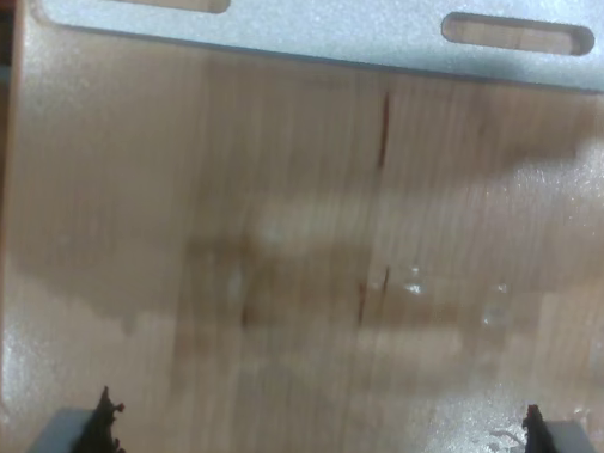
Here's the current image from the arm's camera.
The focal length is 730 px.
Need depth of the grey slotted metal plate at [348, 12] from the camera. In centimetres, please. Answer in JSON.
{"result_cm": 16.2}
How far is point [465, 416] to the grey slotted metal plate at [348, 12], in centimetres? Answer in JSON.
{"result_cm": 9.8}
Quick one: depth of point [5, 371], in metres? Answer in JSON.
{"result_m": 0.185}
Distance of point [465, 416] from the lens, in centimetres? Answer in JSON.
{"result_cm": 17.4}
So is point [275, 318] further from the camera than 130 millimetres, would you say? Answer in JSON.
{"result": true}
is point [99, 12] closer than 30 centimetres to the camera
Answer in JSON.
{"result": true}
